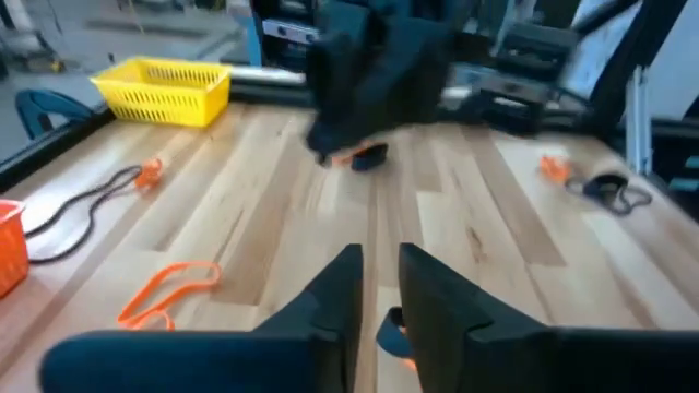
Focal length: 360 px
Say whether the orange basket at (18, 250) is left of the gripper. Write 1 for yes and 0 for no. 1
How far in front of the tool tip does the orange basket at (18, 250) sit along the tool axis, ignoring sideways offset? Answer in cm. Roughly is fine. 13 centimetres
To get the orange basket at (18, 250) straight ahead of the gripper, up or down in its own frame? down
